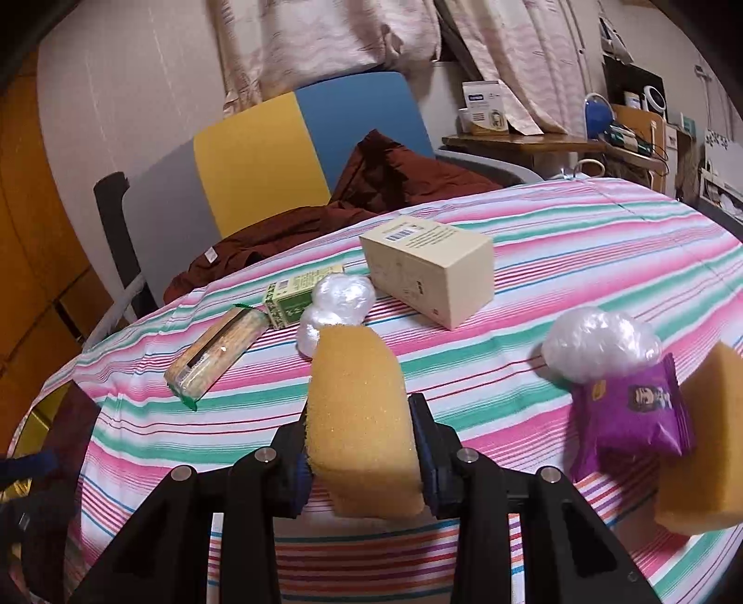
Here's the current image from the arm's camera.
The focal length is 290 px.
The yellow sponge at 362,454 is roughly 3.4 cm across.
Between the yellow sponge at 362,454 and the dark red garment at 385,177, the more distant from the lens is the dark red garment.
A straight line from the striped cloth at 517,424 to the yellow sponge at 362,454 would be 9.0 cm long.
